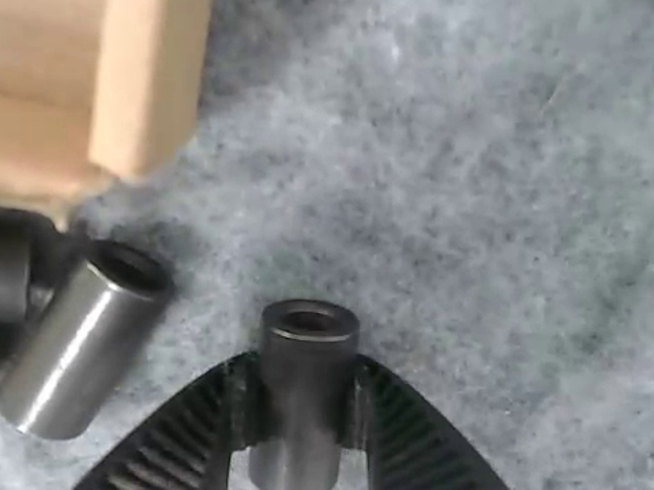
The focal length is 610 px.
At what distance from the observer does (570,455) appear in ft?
0.42

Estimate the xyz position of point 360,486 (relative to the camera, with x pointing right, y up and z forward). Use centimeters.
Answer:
(0.7, -5.2, 12.9)

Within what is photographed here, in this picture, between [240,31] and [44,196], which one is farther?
[240,31]

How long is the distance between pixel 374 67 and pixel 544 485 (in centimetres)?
9.3

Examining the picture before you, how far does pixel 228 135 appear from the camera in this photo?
0.11 meters

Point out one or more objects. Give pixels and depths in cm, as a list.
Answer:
- sleeve [303, 413]: 11.0 cm

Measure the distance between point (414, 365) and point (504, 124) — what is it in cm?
5.0

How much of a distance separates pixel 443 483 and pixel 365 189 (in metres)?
0.05

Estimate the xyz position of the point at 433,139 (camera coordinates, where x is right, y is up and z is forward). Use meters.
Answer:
(0.019, 0.019, 0.112)

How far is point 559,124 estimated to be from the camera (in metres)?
0.11

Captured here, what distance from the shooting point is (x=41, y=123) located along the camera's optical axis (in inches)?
3.45

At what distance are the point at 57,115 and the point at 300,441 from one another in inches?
2.69

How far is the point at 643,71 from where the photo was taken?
0.356ft

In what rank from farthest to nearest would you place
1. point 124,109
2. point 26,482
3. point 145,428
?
point 26,482 → point 145,428 → point 124,109

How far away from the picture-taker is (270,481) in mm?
116

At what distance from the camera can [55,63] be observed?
108mm

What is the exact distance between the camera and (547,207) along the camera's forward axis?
0.12 metres

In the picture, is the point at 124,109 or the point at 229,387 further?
the point at 229,387
